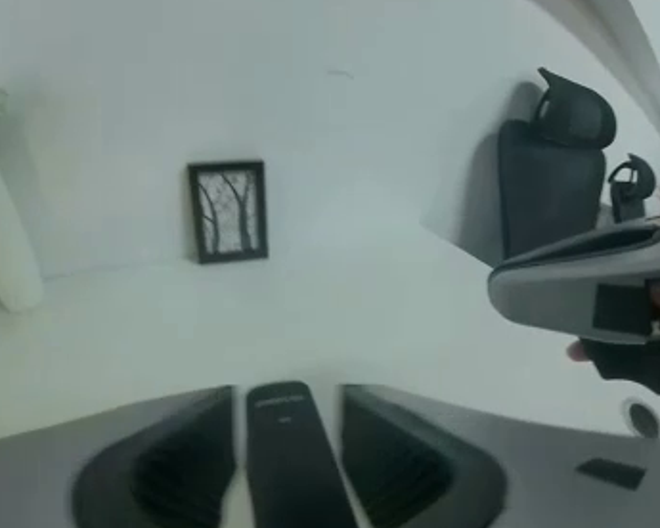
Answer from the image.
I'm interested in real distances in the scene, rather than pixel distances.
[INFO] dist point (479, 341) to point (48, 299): 57 centimetres
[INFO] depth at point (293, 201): 47 centimetres
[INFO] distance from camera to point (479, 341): 34 centimetres
